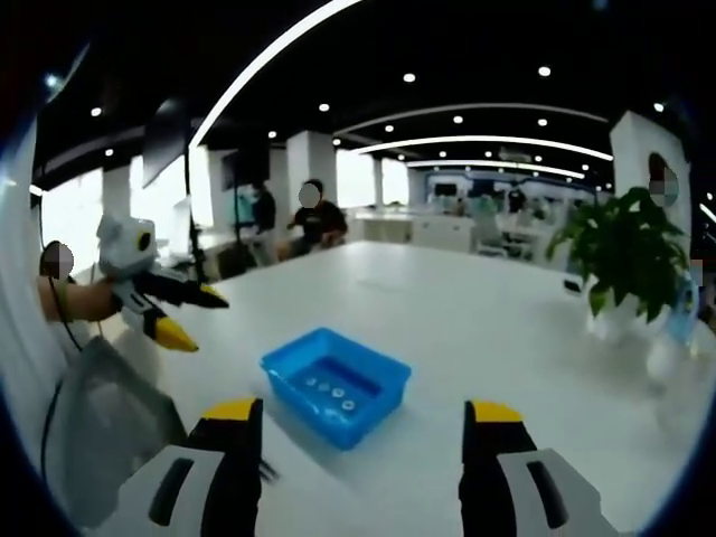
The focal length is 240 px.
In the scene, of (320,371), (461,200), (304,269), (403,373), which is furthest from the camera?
(461,200)

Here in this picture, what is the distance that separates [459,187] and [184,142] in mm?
5287

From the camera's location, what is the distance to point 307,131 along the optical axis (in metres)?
3.17

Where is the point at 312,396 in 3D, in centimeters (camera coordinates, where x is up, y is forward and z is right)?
(-14.8, 28.9, -6.5)

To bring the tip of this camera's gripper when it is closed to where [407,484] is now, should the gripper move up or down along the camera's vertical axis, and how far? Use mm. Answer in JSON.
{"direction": "down", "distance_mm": 130}

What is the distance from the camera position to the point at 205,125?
6.787 feet

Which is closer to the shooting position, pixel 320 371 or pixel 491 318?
pixel 320 371

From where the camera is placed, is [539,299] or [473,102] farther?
[473,102]

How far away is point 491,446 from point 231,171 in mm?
2107

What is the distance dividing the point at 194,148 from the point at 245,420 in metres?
4.58

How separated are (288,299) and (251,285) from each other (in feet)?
0.69

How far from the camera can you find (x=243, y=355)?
0.38 m

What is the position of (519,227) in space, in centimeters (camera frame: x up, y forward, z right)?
(63.6, 208.7, 170.8)

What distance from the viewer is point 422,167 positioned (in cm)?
497.1

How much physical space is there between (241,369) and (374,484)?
0.28 m

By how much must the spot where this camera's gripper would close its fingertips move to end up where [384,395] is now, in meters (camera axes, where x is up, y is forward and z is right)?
(-0.050, 0.098, 0.019)

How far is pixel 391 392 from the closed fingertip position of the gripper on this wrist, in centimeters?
12.1

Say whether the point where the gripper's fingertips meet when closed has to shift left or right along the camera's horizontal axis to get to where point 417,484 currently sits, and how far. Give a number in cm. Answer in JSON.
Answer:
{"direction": "right", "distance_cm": 5.1}

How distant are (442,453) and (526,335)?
0.32m

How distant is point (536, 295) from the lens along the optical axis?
0.55 m

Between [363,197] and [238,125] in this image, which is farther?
[363,197]

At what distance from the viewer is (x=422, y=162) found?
4.91 metres

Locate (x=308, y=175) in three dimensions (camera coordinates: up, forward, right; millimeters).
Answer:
(1808, 3477, -859)

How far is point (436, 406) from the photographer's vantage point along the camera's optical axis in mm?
264

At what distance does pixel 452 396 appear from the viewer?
0.28 meters

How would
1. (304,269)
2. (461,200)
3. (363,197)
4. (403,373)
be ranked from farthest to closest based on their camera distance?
(363,197) > (461,200) > (304,269) > (403,373)

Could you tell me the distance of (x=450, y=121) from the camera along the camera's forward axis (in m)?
3.25
